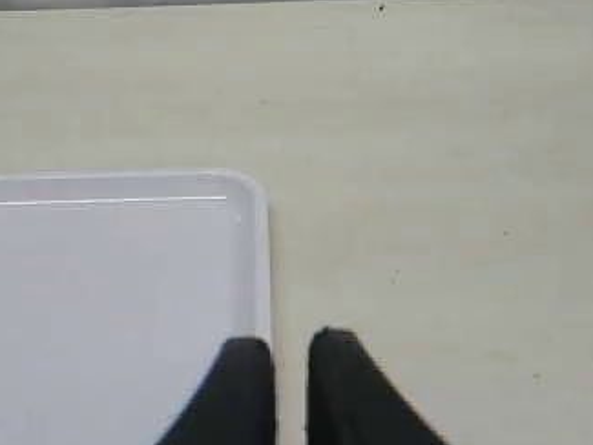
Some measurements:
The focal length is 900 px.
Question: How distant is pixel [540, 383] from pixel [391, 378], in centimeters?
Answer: Approx. 6.0 centimetres.

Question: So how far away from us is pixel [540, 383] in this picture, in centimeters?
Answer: Approx. 37.5 centimetres.

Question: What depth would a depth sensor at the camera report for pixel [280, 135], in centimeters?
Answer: Approx. 53.0 centimetres.

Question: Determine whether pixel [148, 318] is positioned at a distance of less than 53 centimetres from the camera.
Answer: Yes.

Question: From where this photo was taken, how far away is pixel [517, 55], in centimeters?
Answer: Approx. 61.5 centimetres.

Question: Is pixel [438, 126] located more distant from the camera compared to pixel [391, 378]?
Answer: Yes.

